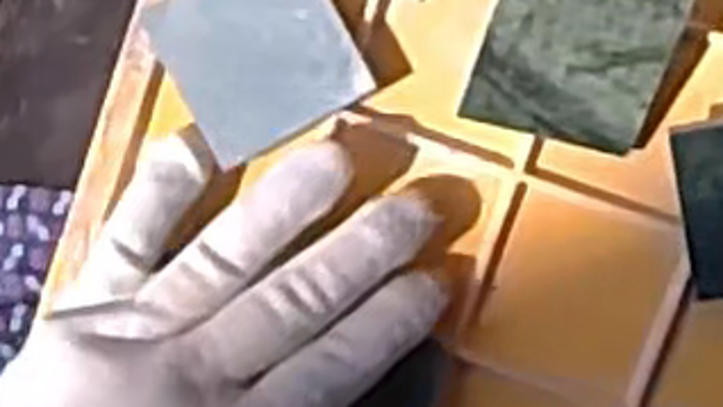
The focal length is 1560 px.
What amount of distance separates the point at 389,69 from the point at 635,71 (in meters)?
0.067

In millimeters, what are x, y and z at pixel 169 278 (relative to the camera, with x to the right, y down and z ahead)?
(-52, 20, 420)

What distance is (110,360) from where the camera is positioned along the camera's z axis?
403mm

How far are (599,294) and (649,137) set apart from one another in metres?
0.046

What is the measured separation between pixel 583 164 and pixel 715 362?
2.56 inches

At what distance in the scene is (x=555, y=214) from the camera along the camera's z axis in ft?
1.438

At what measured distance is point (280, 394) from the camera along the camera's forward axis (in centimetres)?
40.6

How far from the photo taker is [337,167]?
1.375 feet

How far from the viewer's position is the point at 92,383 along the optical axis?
1.308 ft

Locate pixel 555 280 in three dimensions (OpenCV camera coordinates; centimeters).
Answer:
(5.4, 2.2, 44.1)

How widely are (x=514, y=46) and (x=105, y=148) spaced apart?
119mm

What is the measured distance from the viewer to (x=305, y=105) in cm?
43.2

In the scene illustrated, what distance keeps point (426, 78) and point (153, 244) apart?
8.9cm

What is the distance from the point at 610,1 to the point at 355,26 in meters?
0.070

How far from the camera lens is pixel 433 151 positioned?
0.437 m

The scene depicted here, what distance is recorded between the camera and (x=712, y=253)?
16.65 inches

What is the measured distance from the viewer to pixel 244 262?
419mm

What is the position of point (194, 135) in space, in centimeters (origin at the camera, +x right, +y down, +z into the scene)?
(-4.7, -1.9, 43.5)
